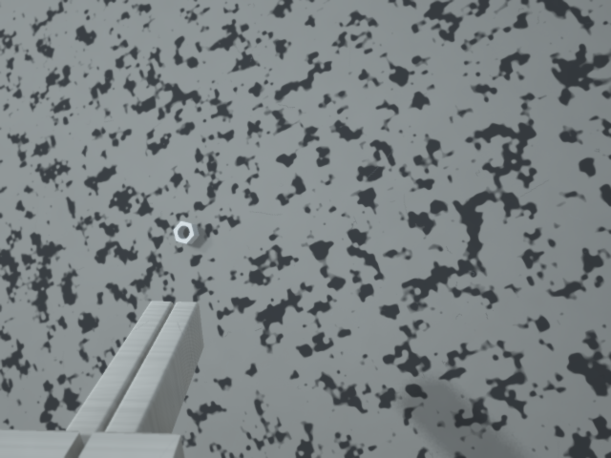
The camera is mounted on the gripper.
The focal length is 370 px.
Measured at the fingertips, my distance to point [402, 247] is 12.7 cm.
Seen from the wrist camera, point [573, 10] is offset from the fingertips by 18.5 cm right.
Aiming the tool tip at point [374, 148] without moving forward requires 8.3 cm right and 3.8 cm up.
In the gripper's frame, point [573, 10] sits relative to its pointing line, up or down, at 10.8 cm up.
